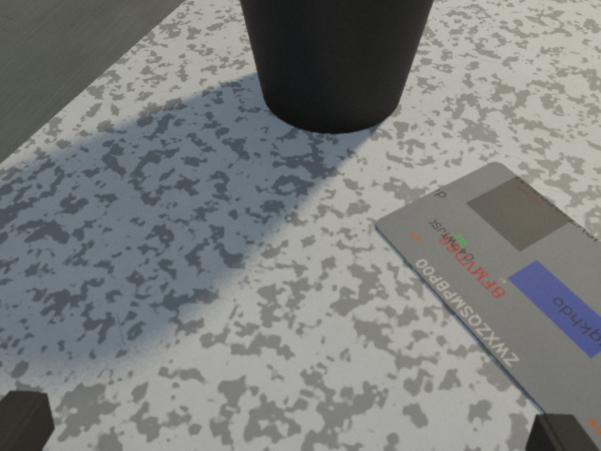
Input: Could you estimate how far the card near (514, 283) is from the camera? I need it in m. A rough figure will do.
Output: 0.14 meters.
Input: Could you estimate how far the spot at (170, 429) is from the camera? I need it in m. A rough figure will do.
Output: 0.12 meters.
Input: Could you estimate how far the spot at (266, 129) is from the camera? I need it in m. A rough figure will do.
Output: 0.18 meters.
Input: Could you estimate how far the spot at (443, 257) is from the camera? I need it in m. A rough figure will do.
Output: 0.14 meters.
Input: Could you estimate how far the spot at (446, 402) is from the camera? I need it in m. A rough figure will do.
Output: 0.12 meters.
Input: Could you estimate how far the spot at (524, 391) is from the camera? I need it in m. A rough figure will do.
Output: 0.12 meters.
